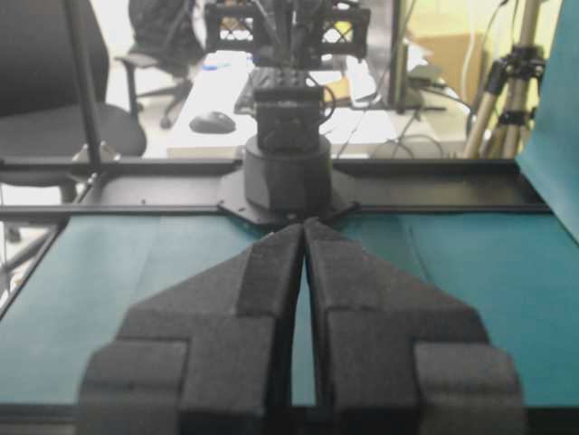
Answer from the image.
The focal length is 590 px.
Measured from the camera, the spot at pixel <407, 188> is 29.0 in away.
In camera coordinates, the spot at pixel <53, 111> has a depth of 60.8 in.
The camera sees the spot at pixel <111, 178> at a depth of 29.9 in.
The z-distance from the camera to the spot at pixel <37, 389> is 17.1 in.
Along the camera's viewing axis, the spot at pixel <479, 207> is 26.8 in out.
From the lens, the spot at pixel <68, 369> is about 17.8 in away.
